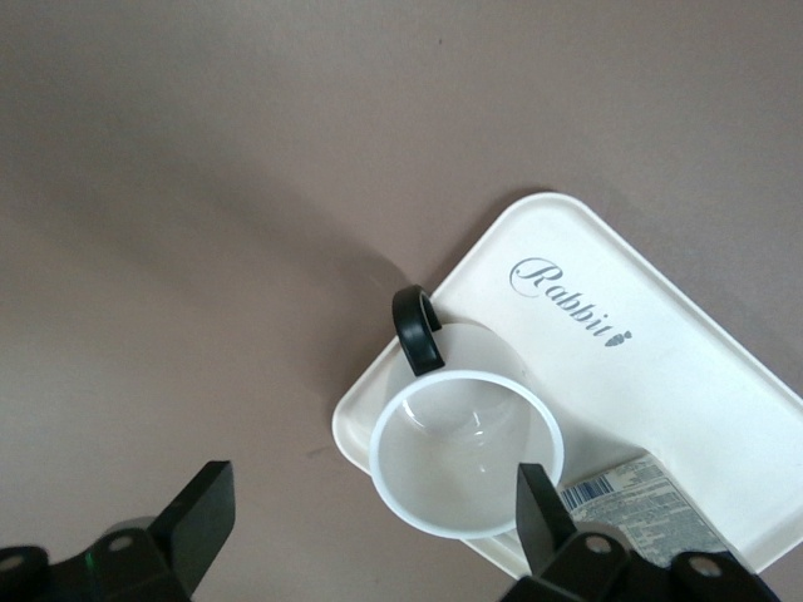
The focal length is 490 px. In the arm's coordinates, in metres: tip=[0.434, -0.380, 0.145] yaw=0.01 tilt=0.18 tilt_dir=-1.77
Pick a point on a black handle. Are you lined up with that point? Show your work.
Black handle: at (417, 320)
Going straight down, the gripper lands at: (388, 402)
Error right in the picture ≈ 0.013 m
Error up in the picture ≈ 0.035 m
Picture right, in the arm's axes = (cos(yaw), sin(yaw)) = (cos(0.01), sin(0.01)) = (1.000, 0.010)
Picture up, in the arm's axes = (-sin(yaw), cos(yaw)) = (-0.010, 1.000)
Move = error right × picture right + error up × picture up = 0.013 × (1.000, 0.010) + 0.035 × (-0.010, 1.000) = (0.013, 0.035) m
New position = tip + move = (0.434, -0.380) + (0.013, 0.035) = (0.447, -0.345) m
Length of the move = √(0.013² + 0.035²) = 0.037 m
Lined up (within 0.02 m)? 0.037 ≥ 0.02, so no
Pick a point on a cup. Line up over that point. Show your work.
Cup: at (464, 417)
Going straight down, the gripper lands at: (388, 402)
Error right in the picture ≈ 0.043 m
Error up in the picture ≈ -0.053 m
Picture right, in the arm's axes = (cos(yaw), sin(yaw)) = (cos(0.01), sin(0.01)) = (1.000, 0.010)
Picture up, in the arm's axes = (-sin(yaw), cos(yaw)) = (-0.010, 1.000)
Move = error right × picture right + error up × picture up = 0.043 × (1.000, 0.010) + (-0.053) × (-0.010, 1.000) = (0.044, -0.053) m
New position = tip + move = (0.434, -0.380) + (0.044, -0.053) = (0.478, -0.433) m
Length of the move = √(0.044² + (-0.053)²) = 0.069 m
Lined up before the move (within 0.02 m)? 0.069 ≥ 0.02, so no
